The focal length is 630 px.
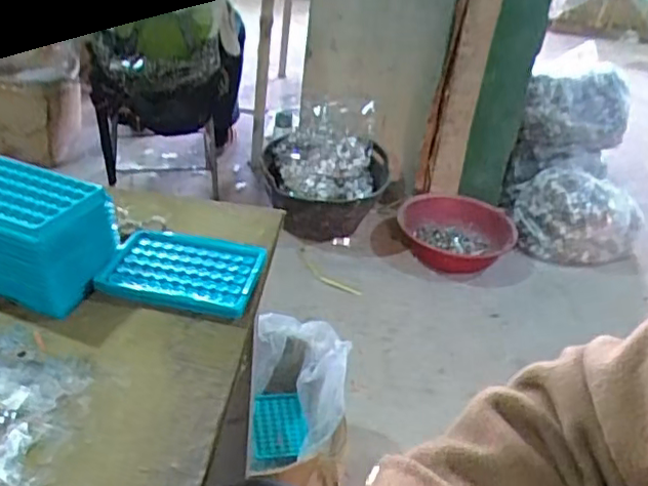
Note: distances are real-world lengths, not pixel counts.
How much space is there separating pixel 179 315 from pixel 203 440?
0.130 meters

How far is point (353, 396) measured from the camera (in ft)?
4.589

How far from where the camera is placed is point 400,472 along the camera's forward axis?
0.294 meters

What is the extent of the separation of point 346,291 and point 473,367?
1.308ft

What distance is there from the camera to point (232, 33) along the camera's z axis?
5.489 ft

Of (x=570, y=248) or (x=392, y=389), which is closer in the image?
(x=392, y=389)

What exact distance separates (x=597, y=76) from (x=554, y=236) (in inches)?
19.98

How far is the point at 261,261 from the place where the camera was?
0.577 metres

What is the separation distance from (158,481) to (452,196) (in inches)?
71.45

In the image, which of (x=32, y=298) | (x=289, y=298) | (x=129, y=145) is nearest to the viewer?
(x=32, y=298)

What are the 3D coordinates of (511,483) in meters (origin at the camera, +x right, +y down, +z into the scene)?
(0.086, 0.110, 0.289)

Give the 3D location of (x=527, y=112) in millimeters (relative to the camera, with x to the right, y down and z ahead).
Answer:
(623, -400, 1939)

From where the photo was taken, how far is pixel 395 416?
138.8 cm

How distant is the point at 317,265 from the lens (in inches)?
72.50

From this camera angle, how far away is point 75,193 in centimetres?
51.8

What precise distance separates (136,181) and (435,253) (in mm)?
988

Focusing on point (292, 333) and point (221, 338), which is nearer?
point (221, 338)

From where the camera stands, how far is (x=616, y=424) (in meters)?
0.280

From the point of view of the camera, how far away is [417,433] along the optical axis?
4.473 feet

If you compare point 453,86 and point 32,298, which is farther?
point 453,86

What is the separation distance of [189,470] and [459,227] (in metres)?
1.723

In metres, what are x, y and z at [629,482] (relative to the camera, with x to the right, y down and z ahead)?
(0.129, 0.102, 0.269)

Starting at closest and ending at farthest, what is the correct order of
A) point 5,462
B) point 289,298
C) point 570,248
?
point 5,462, point 289,298, point 570,248
